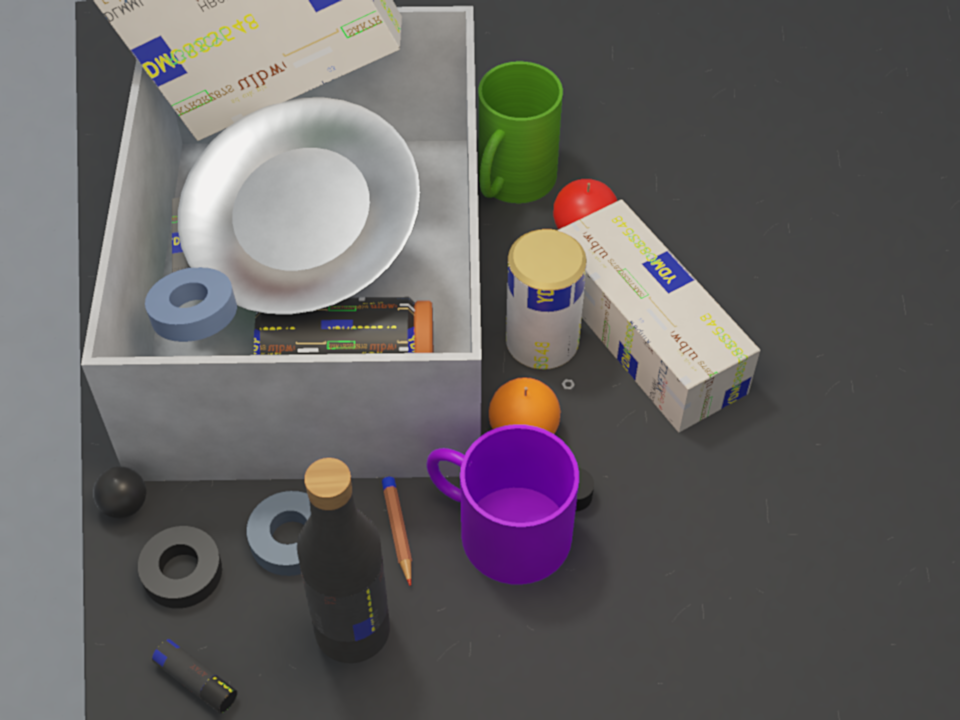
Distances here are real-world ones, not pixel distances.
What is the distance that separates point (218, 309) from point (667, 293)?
0.39 m

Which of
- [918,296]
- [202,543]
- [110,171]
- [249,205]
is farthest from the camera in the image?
[110,171]

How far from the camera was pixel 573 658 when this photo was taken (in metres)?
1.10

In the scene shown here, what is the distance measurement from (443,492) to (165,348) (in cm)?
30.3

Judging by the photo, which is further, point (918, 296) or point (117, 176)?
point (918, 296)

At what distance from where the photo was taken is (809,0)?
5.117 ft

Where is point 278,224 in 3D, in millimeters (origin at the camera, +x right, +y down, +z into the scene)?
(-172, -116, 1204)

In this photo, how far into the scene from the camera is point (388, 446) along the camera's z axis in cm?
116.0

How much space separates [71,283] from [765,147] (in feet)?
4.05

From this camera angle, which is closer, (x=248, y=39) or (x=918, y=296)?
(x=248, y=39)

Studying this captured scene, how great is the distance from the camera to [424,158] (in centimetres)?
141.4

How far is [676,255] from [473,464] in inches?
13.63

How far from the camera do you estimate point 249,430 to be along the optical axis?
1136 millimetres

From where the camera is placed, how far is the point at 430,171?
1403 mm

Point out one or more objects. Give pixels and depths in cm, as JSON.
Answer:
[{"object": "pencil", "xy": [397, 526], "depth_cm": 116.1}, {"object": "plate", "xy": [300, 204], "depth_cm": 120.9}]

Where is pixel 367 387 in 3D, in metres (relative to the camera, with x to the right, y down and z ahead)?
(-0.087, 0.021, 1.090)

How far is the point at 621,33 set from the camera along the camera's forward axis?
1.53 m

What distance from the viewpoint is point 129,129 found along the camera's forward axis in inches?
47.37
